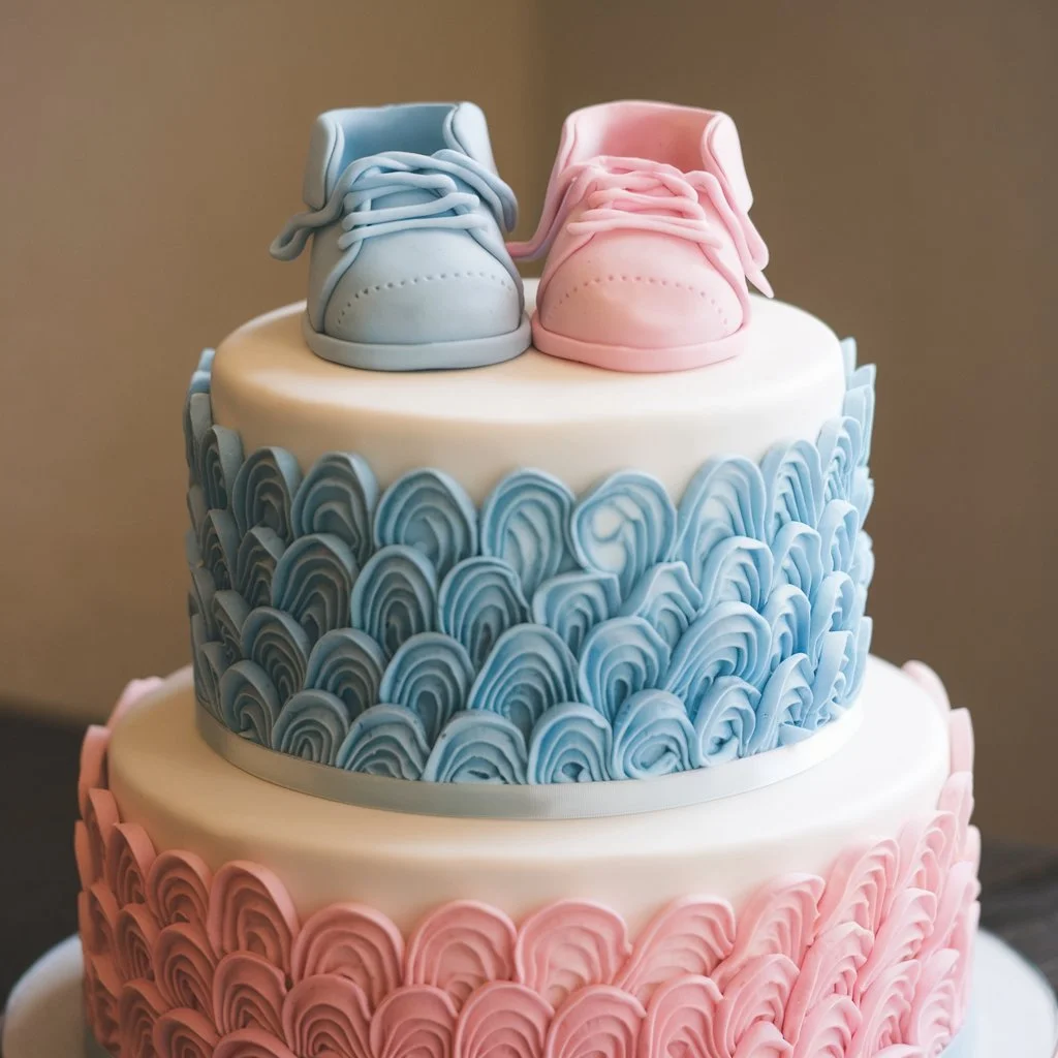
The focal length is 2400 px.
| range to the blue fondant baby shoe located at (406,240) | 62.0 cm |
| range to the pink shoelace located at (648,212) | 62.7 cm |
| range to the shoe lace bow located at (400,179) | 62.4 cm |
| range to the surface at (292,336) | 66.3 cm |
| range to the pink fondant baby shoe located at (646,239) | 61.9 cm |
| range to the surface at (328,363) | 63.3 cm |
